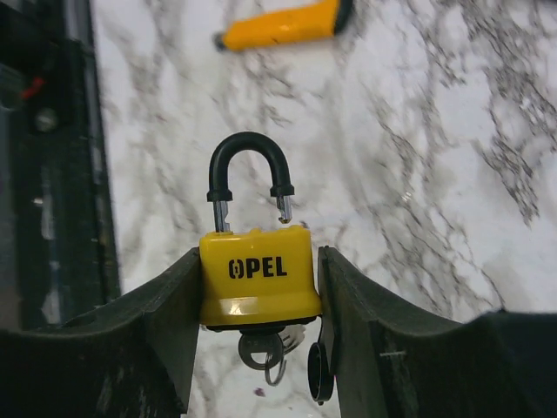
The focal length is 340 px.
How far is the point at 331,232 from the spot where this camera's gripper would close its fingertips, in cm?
15.3

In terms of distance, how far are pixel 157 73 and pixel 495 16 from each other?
0.324m

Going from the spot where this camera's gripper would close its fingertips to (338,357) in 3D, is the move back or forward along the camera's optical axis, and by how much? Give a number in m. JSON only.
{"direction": "back", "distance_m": 0.031}

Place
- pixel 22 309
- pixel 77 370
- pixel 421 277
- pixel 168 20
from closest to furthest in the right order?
pixel 77 370 < pixel 421 277 < pixel 168 20 < pixel 22 309

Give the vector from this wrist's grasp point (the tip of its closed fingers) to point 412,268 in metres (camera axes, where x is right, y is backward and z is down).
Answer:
(0.110, -0.121, 0.026)

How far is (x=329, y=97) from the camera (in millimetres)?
306

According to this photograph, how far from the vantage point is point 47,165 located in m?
0.414

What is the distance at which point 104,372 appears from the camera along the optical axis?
0.061 m

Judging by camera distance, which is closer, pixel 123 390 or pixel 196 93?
pixel 123 390

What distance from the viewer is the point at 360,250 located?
0.934 ft

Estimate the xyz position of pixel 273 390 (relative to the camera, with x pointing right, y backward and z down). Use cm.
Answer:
(-0.7, -29.7, 15.7)

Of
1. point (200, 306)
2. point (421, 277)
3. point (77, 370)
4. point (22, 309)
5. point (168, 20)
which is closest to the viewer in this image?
point (77, 370)

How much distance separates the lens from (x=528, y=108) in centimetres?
25.4

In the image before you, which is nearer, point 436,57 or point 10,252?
point 436,57

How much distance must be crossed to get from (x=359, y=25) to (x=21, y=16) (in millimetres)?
377

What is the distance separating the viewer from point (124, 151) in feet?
1.242

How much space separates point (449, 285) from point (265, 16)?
11.17 inches

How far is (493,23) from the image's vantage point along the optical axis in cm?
26.8

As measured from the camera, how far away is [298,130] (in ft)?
1.028

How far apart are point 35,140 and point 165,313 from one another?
1.468 ft

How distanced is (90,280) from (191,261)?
1.040 ft

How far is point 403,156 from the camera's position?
0.921 feet

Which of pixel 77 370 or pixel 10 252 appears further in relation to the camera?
pixel 10 252

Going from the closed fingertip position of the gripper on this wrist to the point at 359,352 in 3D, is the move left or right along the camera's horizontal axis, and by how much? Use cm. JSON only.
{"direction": "right", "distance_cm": 2.6}

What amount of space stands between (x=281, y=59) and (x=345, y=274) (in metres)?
0.274

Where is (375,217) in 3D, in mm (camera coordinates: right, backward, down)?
(78, -284, 5)

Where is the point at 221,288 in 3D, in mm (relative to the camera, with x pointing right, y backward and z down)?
(-22, -128, 29)
